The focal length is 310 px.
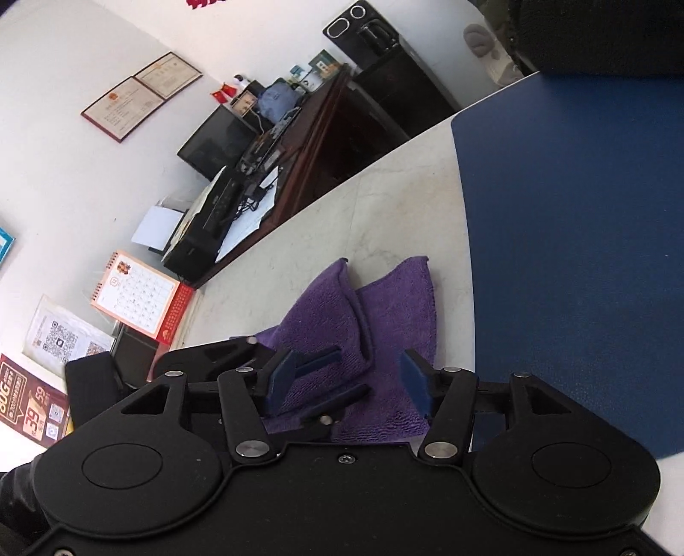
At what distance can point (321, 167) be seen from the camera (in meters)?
1.019

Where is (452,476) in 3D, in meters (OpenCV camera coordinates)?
(0.019, 0.035, 0.047)

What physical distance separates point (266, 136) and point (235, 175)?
20.88 inches

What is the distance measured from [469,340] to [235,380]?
16.0 centimetres

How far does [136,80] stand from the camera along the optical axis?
1245 millimetres

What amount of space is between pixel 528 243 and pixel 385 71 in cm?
146.4

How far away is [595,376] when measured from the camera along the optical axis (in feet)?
0.408

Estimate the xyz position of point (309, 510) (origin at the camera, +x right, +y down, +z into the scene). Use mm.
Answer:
(-6, 37, 41)

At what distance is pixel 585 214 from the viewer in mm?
168

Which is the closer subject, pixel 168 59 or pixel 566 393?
pixel 566 393

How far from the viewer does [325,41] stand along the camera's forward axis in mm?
1421

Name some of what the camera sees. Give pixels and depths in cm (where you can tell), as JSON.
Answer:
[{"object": "desk calendar", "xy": [137, 297], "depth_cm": 68.6}, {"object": "monitor", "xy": [218, 143], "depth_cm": 143.4}, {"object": "dark wooden desk", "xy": [324, 141], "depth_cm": 104.4}, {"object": "white wall", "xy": [64, 56]}]

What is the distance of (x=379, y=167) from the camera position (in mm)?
422

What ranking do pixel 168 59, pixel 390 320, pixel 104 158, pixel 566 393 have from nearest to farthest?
1. pixel 566 393
2. pixel 390 320
3. pixel 104 158
4. pixel 168 59

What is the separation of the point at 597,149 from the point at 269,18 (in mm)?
1892

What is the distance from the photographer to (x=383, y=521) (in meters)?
0.039

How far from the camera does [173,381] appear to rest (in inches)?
3.08

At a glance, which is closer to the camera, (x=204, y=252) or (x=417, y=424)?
(x=417, y=424)
